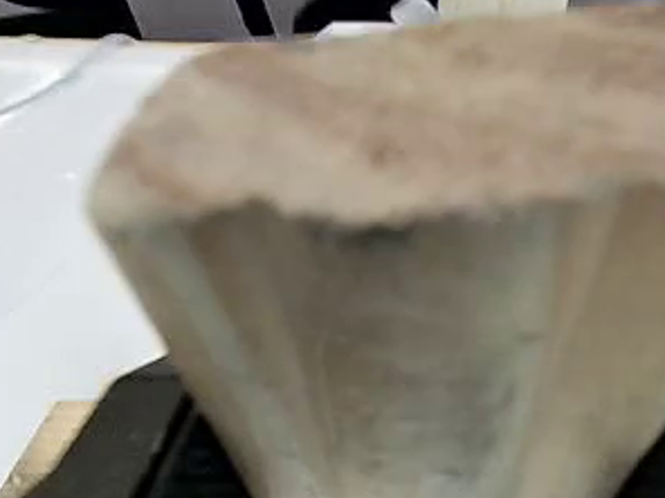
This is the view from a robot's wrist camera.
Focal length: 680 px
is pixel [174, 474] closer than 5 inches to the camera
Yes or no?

Yes

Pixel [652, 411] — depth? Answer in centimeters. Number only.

5.8

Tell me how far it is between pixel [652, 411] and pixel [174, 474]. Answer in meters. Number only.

0.044

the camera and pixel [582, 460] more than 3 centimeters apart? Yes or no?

Yes

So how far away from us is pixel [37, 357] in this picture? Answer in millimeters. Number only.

381

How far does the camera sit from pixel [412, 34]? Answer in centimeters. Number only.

6.0

